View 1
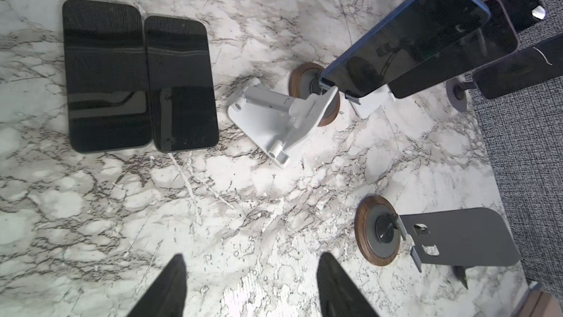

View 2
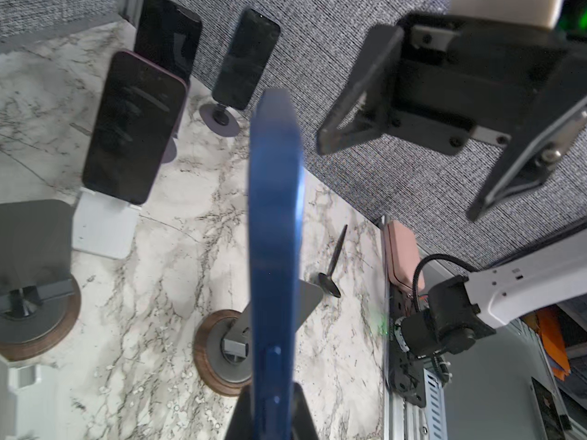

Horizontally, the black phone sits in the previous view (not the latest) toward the left.
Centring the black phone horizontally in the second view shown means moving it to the right.
